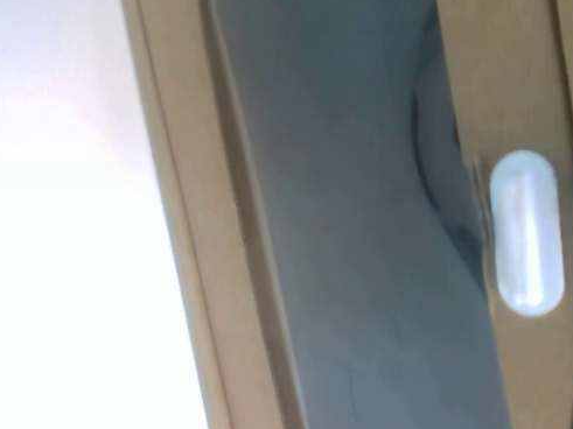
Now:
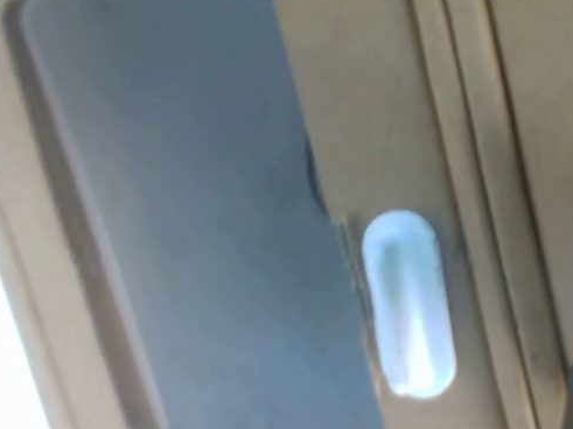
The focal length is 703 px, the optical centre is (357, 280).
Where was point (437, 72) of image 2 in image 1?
[563, 37]
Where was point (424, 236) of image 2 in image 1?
[545, 172]
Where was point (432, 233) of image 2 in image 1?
[552, 171]
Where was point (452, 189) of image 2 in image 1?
[570, 131]
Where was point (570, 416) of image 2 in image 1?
on the gripper
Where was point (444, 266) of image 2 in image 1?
[559, 195]
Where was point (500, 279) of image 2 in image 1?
out of view
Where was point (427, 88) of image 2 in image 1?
[555, 49]
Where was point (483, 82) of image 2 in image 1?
out of view
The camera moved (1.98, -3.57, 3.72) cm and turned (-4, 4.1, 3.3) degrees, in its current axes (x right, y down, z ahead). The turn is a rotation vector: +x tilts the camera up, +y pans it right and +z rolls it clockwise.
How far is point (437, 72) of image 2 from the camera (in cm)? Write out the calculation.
Match in image 1: (563, 37)
Lens distortion: small
Without the rotation = (563, 37) rotated by (4, -4.1, -3.3) degrees = (499, -25)
Shift in y = -25 − 72 = -97 px
Pixels from centre = -25 − 280 = -305 px
Depth = (focal length × move down − pixels from centre × move ahead) / shift = (703 × (-3.57) − (-305) × 3.72) / (-97) = (-2509.71 − (-1134.6)) / (-97) = -1375.11 / (-97) = 14.2 cm
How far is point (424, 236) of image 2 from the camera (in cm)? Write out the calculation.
Match in image 1: (545, 172)
Lens distortion: small
Without the rotation = (545, 172) rotated by (4, -4.1, -3.3) degrees = (486, 114)
Shift in y = 114 − 236 = -122 px
Pixels from centre = 114 − 280 = -166 px
Depth = (focal length × move down − pixels from centre × move ahead) / shift = (703 × (-3.57) − (-166) × 3.72) / (-122) = (-2509.71 − (-617.52)) / (-122) = -1892.19 / (-122) = 15.5 cm
